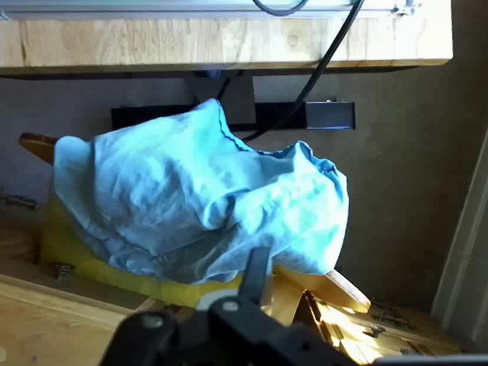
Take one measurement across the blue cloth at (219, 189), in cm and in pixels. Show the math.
Actual span ≈ 34.7 cm
Edges: (61, 202), (346, 180)
Apparent span = √((346 - 61)² + (202 - 180)²) = 286 px
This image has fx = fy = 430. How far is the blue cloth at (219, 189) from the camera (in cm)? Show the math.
Depth = focal length · actual span / apparent span = 430 · 34.7 / 286 = 52.2 cm
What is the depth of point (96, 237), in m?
0.522
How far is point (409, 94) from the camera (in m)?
1.237
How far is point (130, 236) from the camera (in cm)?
50.9
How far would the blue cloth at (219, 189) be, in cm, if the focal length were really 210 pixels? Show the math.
Depth = focal length · actual span / apparent span = 210 · 34.7 / 286 = 25.5 cm
